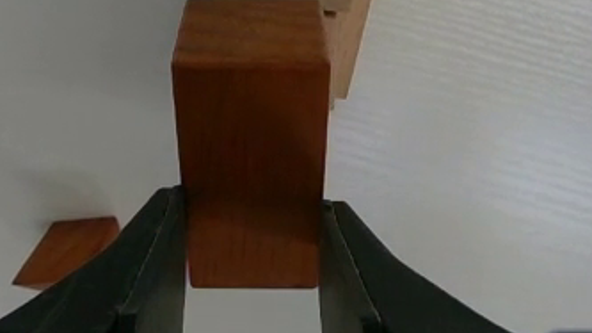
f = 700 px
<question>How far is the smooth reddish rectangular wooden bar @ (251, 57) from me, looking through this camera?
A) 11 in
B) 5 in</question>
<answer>B</answer>
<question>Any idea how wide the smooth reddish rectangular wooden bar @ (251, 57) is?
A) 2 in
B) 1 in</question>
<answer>B</answer>
